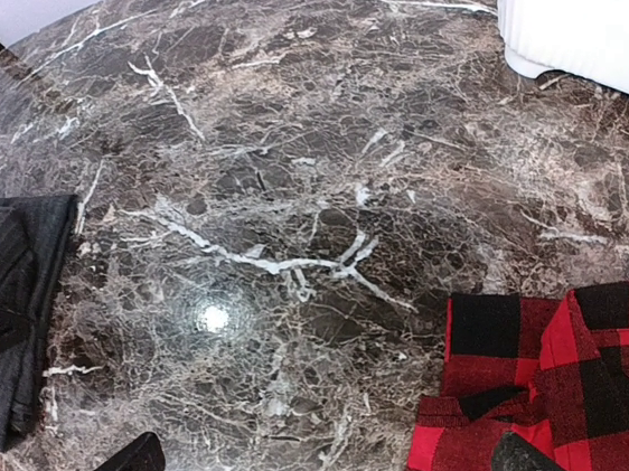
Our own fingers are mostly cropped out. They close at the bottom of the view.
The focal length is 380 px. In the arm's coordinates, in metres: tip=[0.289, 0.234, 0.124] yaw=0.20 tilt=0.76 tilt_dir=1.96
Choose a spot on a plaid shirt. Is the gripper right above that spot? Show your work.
Plaid shirt: pixel (561, 387)
Where the gripper would land: (365, 417)
Offset right in the image ≈ 0.098 m
Offset up in the image ≈ 0.012 m
Image right, in the arm's axes = (cos(yaw), sin(yaw)) = (cos(0.20), sin(0.20)) = (0.980, 0.199)
Image up, in the arm's axes = (-sin(yaw), cos(yaw)) = (-0.199, 0.980)
Move = offset right * image right + offset up * image up = 0.098 * (0.980, 0.199) + 0.012 * (-0.199, 0.980) = (0.094, 0.031) m
New position = tip + move = (0.289, 0.234) + (0.094, 0.031) = (0.383, 0.265) m
Distance to move = sqrt(0.094^2 + 0.031^2) = 0.099 m
Lined up (within 0.02 m)? 0.099 >= 0.02, so no
